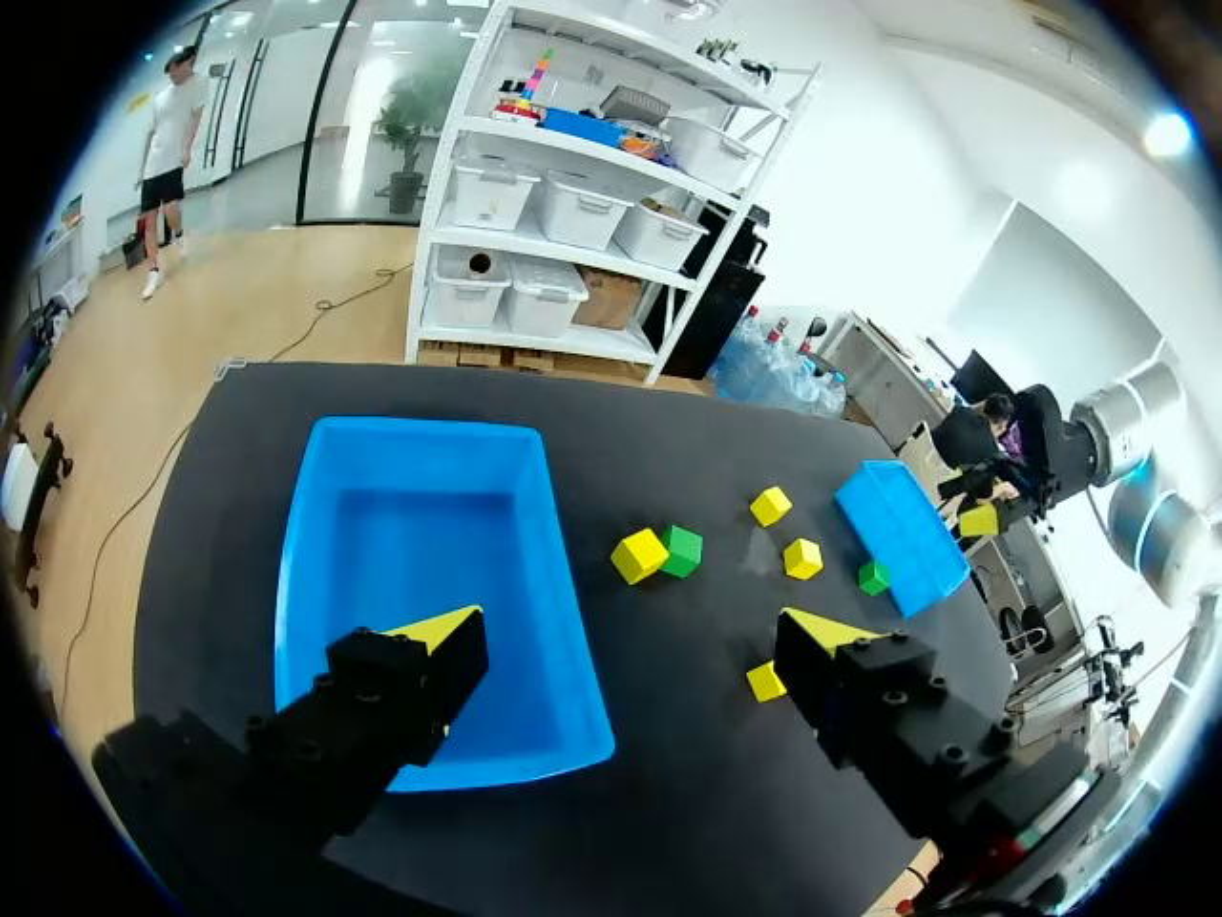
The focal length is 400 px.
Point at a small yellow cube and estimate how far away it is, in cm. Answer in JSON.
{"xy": [804, 558], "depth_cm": 38.2}
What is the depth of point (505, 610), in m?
0.26
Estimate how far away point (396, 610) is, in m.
0.23
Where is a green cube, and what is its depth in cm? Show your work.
Location: (684, 545)
Edge pixels: (681, 528), (681, 577)
Size in the image = 577 - 528 = 49 px
Actual size: about 4.3 cm
Distance = focal length * actual size / size in the image = 400 * 4.3 / 49 = 35.1 cm
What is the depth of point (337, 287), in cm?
142.9
